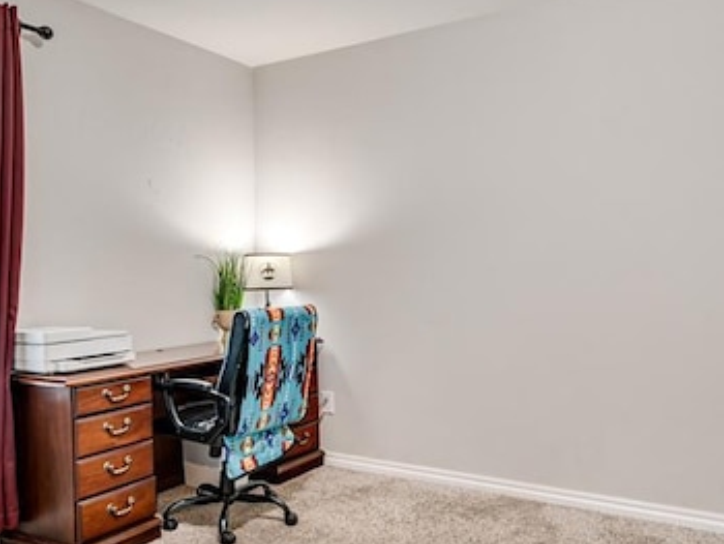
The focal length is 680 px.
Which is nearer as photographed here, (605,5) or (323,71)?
(605,5)

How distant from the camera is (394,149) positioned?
3.83 m

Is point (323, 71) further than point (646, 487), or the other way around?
point (323, 71)

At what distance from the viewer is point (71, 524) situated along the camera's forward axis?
261cm

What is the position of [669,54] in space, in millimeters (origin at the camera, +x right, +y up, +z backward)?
(1360, 963, -3053)

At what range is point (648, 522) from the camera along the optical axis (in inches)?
121

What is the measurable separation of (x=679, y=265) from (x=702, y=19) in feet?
3.50

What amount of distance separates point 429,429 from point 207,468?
122 centimetres

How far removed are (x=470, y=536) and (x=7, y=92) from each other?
267cm

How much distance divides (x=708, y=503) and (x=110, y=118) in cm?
329

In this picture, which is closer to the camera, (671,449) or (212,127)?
(671,449)

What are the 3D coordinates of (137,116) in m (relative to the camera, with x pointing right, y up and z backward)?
(-1.17, 0.81, -3.55)

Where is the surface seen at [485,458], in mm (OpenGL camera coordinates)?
(633, -959, -3541)

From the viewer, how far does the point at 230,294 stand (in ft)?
13.2

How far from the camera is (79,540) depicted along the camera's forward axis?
2599 millimetres

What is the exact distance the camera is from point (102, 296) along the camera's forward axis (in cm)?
334

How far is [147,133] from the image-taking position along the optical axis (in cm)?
360

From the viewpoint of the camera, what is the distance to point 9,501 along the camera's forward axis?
2.70m

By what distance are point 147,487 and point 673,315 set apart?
2.41m

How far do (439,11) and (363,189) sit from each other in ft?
3.41

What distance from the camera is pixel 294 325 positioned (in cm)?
306
